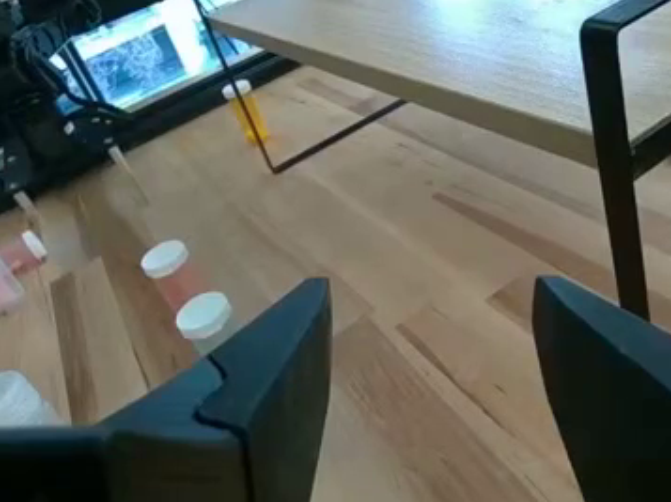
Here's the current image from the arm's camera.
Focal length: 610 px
<question>If you push the pink bottle near 170,269 sideways from its left side, as seen from the camera, does it move away from the gripper or toward the gripper?</question>
<answer>toward the gripper</answer>
<question>I want a half-size crop that includes the pink bottle near 170,269. Which half do I discard, left or right?</question>
<answer>right</answer>
